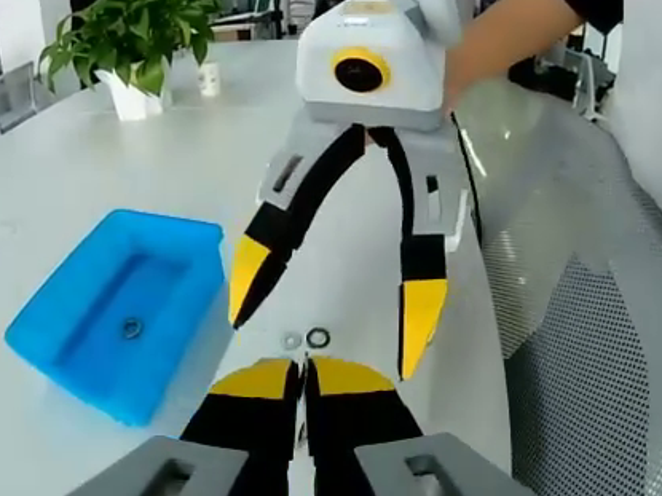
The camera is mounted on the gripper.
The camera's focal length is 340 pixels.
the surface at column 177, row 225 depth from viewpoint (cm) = 26
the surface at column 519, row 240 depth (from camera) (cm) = 30
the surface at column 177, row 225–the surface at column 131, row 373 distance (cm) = 14
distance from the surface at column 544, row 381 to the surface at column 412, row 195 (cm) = 19
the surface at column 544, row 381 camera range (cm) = 21
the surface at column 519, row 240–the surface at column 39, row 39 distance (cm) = 340
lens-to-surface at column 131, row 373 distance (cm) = 16
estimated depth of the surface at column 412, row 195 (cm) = 17
